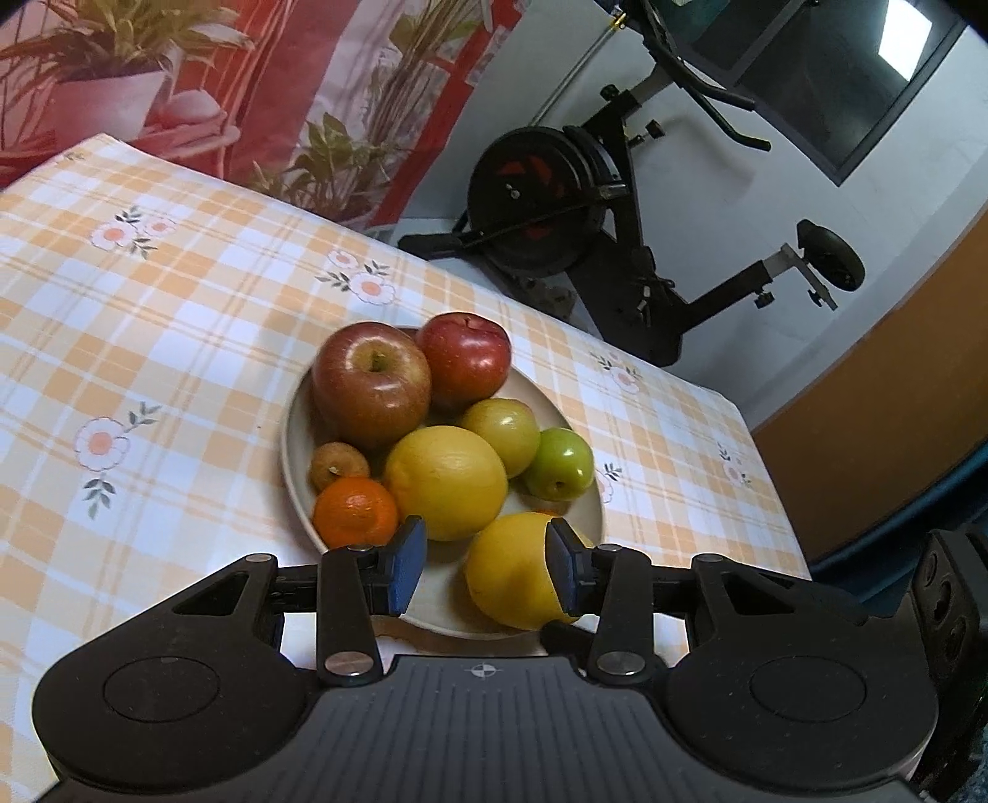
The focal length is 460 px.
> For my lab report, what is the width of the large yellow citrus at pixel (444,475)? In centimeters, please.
around 5.3 cm
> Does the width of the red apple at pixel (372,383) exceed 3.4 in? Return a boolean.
false
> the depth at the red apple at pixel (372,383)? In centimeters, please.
around 21.1 cm
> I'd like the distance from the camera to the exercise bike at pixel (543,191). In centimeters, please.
around 121.0 cm
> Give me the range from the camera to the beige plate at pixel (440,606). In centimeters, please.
around 21.3 cm
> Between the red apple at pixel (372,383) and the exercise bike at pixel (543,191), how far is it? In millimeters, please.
around 1205 mm
